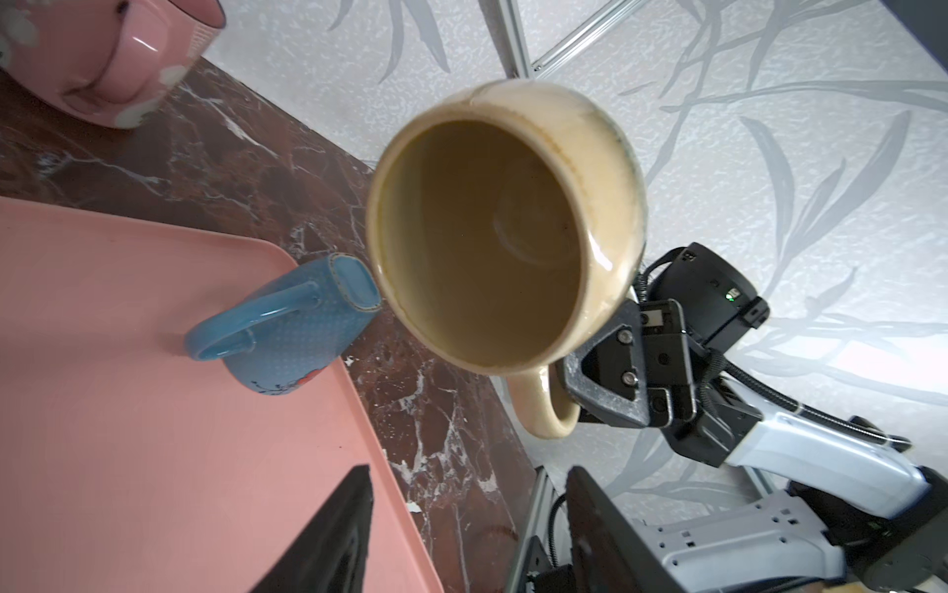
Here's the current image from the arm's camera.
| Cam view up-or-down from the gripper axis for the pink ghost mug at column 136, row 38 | up |
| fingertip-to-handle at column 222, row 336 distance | 0.191 metres |
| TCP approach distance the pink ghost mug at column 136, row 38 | 0.175 metres |
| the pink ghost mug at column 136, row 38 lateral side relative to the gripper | left |
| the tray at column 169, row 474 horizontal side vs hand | left |
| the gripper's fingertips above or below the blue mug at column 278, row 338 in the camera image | below |
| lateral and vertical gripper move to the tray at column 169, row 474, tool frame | left: 0.171 metres and down: 0.083 metres |
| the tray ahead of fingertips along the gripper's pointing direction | 0.067 metres |
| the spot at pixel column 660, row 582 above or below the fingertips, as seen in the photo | below |
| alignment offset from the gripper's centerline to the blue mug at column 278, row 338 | left: 0.135 metres and down: 0.044 metres |
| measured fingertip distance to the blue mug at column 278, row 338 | 0.199 metres |
